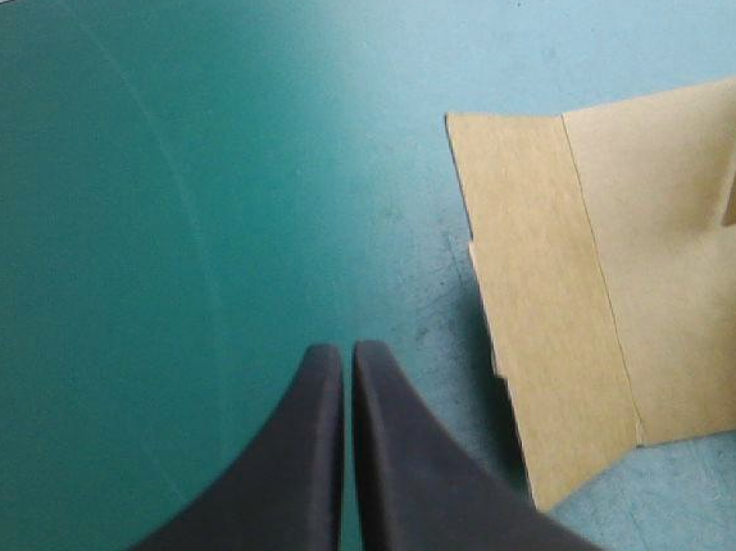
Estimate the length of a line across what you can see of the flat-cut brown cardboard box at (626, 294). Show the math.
Real span ~ 20.1 cm
Opposite edges: (601, 106), (646, 444)
Span in the image = sqrt((646 - 601)**2 + (444 - 106)**2) = 341 px
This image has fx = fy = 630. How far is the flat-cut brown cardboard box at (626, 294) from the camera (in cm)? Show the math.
Depth = focal length * real span / span in the image = 630 * 20.1 / 341 = 37.1 cm
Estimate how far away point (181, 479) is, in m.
0.360
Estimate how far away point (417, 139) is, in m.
0.422
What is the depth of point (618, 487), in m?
0.323
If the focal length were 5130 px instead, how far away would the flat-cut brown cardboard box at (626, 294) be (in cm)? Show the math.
Depth = focal length * real span / span in the image = 5130 * 20.1 / 341 = 302.4 cm
